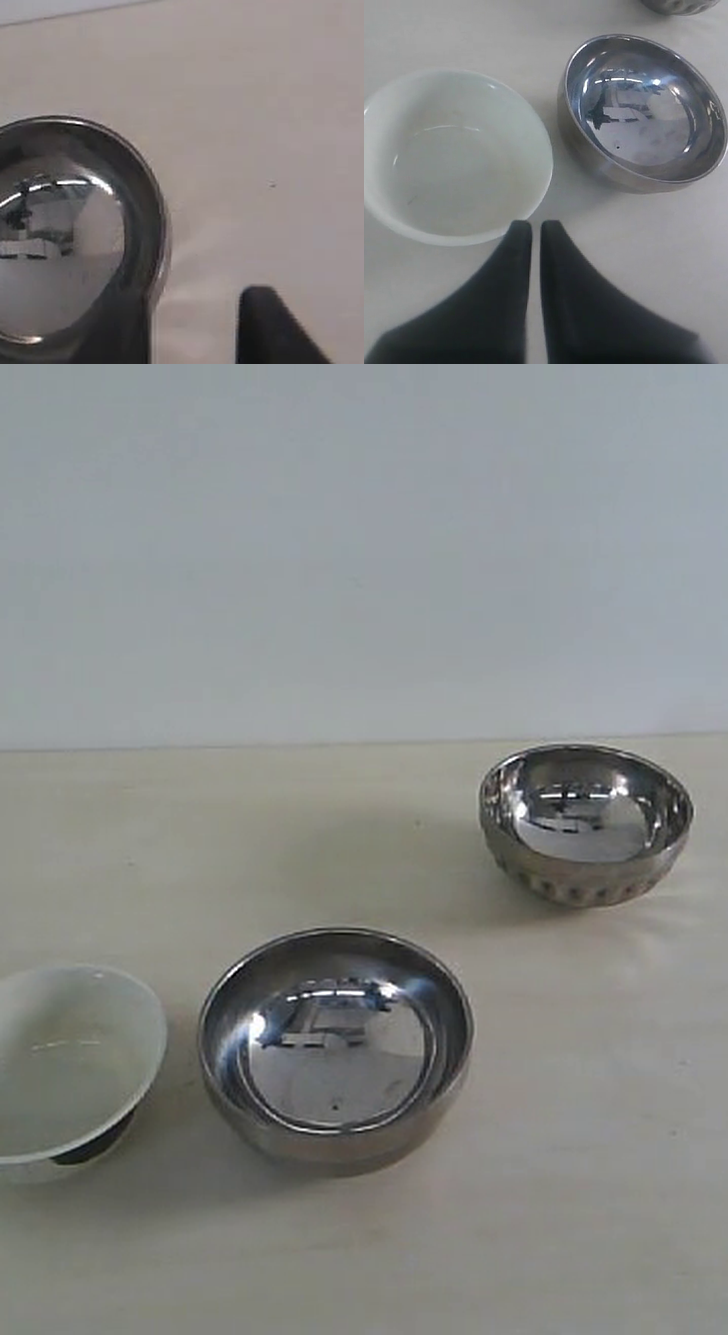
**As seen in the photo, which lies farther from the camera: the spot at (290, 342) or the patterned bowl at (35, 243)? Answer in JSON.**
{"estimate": "patterned bowl at (35, 243)"}

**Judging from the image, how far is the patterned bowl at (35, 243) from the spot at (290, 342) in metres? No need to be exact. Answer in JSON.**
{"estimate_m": 0.30}

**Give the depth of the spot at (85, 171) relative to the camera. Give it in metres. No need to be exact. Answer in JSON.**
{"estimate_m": 0.37}

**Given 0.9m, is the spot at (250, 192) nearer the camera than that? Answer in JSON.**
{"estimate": true}

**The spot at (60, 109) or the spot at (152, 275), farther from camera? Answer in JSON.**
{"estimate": "spot at (60, 109)"}

